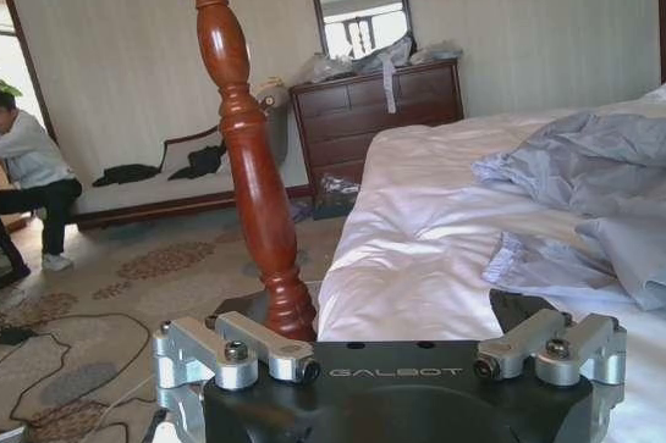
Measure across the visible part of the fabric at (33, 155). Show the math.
Real size: about 37.0 cm
Edge pixels: (9, 177), (52, 139)
Size in pixels = sqrt((52 - 9)^2 + (177 - 139)^2) = 57 px
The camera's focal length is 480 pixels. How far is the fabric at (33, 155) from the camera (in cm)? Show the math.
Depth = focal length * real size / size in pixels = 480 * 37.0 / 57 = 311.6 cm
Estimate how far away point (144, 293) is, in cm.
244.9
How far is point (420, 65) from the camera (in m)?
3.288
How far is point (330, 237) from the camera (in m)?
2.831
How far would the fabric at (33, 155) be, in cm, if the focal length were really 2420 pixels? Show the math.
Depth = focal length * real size / size in pixels = 2420 * 37.0 / 57 = 1570.9 cm
